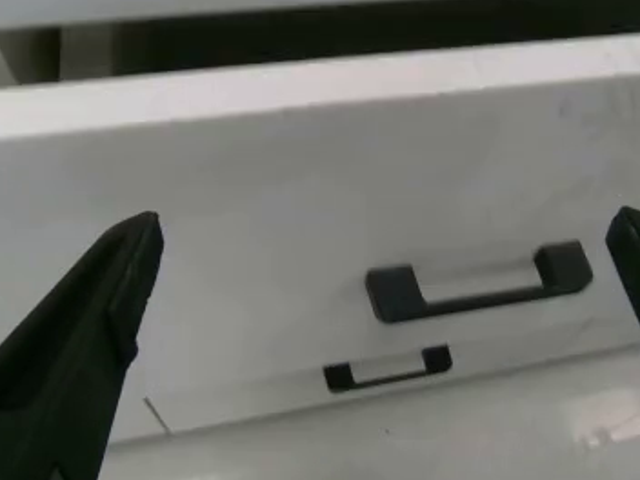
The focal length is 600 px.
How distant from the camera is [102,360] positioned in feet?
0.324

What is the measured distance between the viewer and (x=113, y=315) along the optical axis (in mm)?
101

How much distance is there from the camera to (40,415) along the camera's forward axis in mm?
79

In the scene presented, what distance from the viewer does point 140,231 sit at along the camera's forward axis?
0.121m

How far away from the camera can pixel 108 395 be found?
0.101m

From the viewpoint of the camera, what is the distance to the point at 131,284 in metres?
0.110

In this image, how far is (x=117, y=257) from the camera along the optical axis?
112mm
